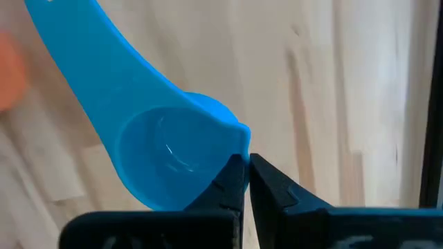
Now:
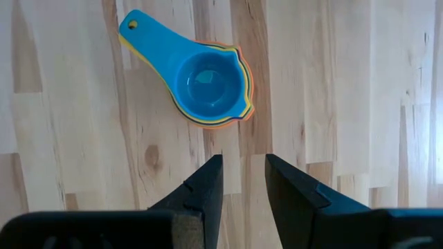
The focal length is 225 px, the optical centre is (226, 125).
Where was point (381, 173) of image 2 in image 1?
[271, 149]
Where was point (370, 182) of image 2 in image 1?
hidden
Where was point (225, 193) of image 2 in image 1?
[65, 198]
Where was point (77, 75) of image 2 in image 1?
out of view
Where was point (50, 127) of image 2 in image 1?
out of view
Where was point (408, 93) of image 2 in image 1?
[296, 28]
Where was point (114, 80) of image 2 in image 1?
out of view
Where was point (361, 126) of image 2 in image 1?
[230, 89]
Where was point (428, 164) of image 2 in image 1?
[338, 129]
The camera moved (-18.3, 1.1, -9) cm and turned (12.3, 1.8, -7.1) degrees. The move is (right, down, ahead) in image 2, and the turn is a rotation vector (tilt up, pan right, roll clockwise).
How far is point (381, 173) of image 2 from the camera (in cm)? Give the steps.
In image 1: (271, 149)
Lens distortion: small
With the camera's turn undone = (271, 149) rotated by (-12.3, -1.8, 7.1) degrees = (259, 205)
Disparity in x = 259 - 381 = -122 px
Pixels from centre = 259 - 226 = 33 px
Depth = (focal length * move right - pixels from centre * move ahead) / disparity = (225 * (-18.3) - 33 * (-9)) / (-122) = (-4117.5 - (-297)) / (-122) = -3820.5 / (-122) = 31.3 cm
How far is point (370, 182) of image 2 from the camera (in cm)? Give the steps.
In image 1: hidden, so can't triangulate
Depth ≈ 31.1 cm
